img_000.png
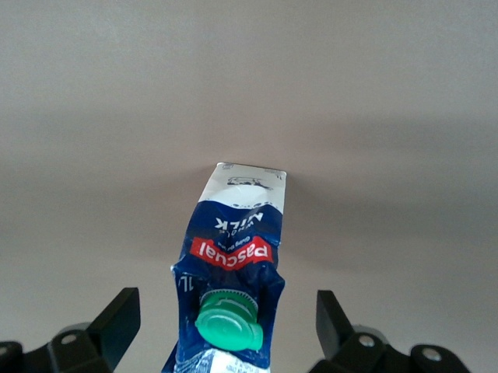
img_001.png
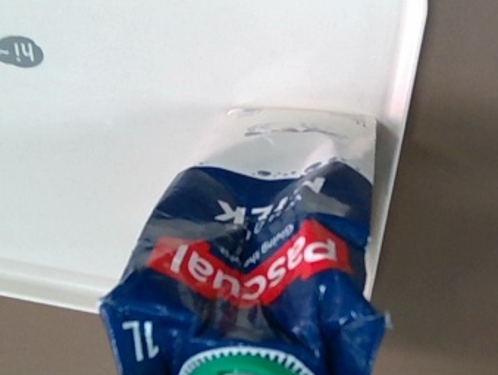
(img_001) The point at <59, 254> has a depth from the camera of 346mm.
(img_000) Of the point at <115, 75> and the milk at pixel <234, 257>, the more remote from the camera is the point at <115, 75>.
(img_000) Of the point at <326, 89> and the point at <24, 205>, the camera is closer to the point at <326, 89>.
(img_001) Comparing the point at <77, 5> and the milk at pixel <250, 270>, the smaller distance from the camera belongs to the milk at pixel <250, 270>.
